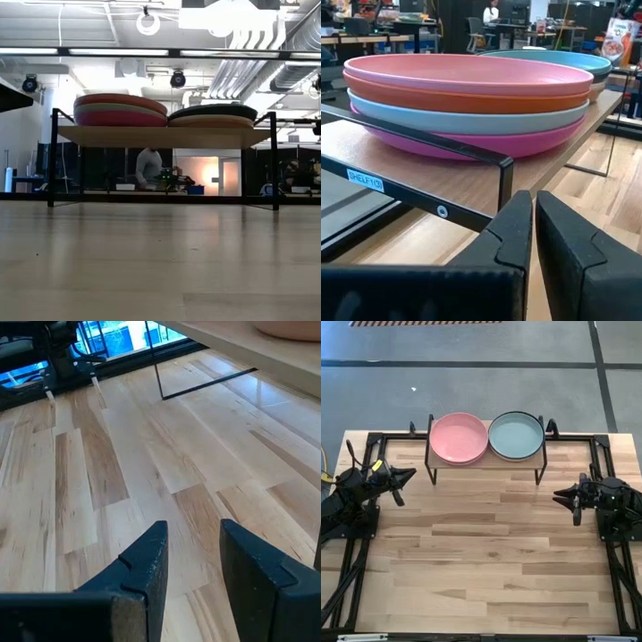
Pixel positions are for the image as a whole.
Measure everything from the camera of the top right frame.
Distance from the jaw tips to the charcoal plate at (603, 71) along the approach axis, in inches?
12 inches
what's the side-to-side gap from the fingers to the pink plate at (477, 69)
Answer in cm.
4 centimetres to the left
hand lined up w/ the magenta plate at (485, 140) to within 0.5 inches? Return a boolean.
False
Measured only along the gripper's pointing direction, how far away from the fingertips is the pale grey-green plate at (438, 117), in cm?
8 centimetres
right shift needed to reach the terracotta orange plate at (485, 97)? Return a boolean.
False
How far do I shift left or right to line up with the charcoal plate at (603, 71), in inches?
4 inches to the right
